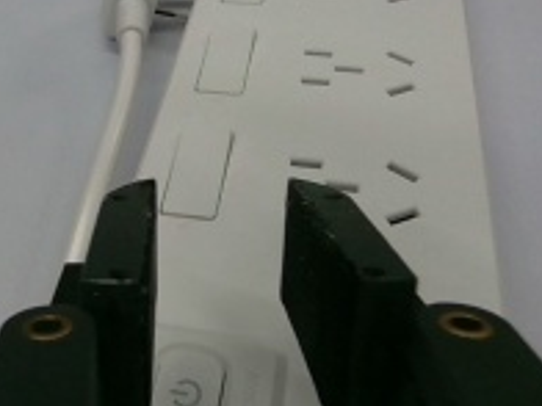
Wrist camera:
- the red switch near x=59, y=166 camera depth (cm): red switch not found
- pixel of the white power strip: x=360, y=67
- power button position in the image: x=189, y=390
